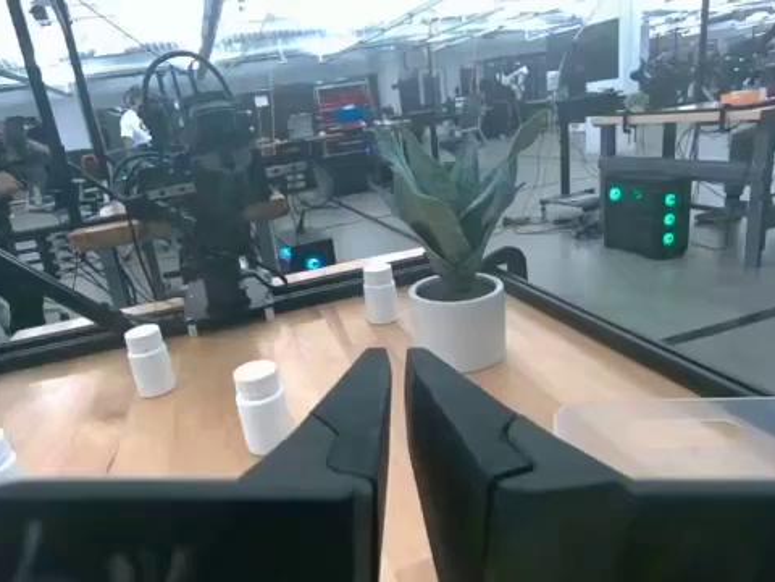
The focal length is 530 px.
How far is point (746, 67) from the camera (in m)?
3.188
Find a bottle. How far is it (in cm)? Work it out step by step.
Pixel: (146, 345)
Edges: (139, 325), (160, 395)
Size in pixels = sqrt((160 - 139)^2 + (395 - 325)^2) = 73 px
Physical size ≈ 7.7 cm
Distance from the camera = focal length * physical size / size in pixels = 530 * 7.7 / 73 = 55.9 cm
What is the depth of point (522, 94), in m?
4.619
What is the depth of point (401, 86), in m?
4.575
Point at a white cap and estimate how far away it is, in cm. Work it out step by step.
Pixel: (257, 380)
Edges: (236, 385), (277, 375)
Size in pixels = sqrt((277 - 236)^2 + (385 - 375)^2) = 42 px
Physical size ≈ 3.3 cm
Distance from the camera = focal length * physical size / size in pixels = 530 * 3.3 / 42 = 41.6 cm
